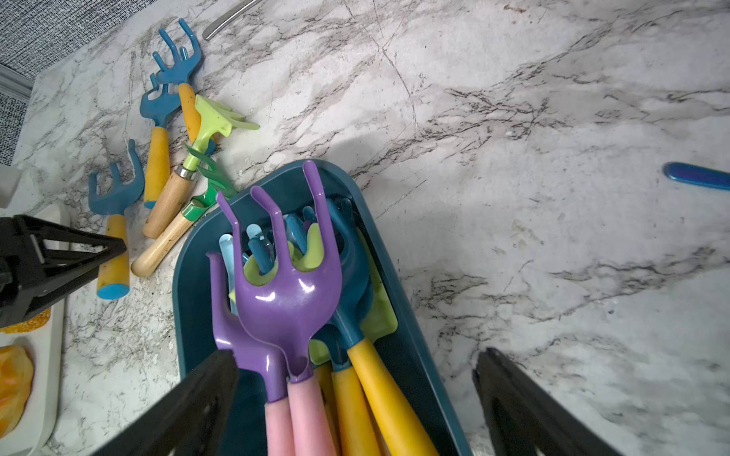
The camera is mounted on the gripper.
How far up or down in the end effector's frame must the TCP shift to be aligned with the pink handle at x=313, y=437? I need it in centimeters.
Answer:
Move 7.1 cm down.
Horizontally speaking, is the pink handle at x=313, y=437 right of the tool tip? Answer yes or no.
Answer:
No
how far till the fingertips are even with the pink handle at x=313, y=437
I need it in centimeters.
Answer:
1.2 cm in the pointing direction.
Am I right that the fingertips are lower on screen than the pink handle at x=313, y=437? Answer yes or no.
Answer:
No.
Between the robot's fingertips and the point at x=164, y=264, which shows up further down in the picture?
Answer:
In the picture, the robot's fingertips appear further down.
